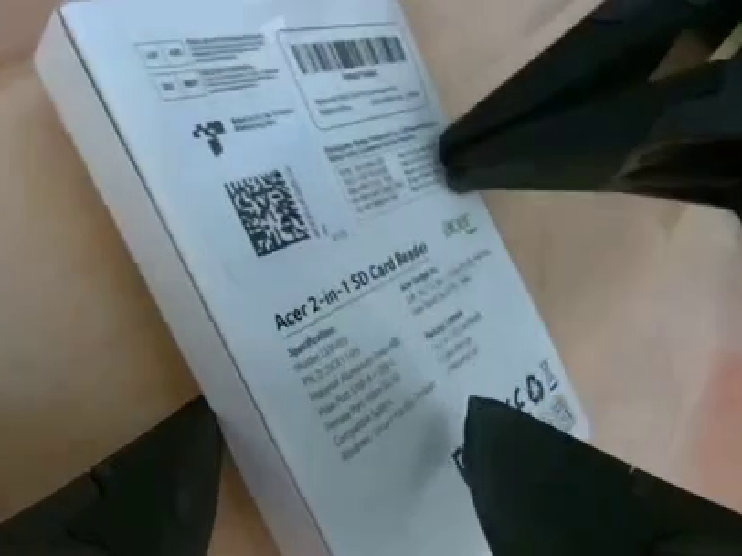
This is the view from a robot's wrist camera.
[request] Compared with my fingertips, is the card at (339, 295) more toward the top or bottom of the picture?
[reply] The card at (339, 295) is nearer the top of the picture than the fingertips.
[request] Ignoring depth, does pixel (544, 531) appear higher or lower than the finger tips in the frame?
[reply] In the frame, pixel (544, 531) appears lower than the finger tips.
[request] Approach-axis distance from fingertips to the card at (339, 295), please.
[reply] Close to 0.008 metres.
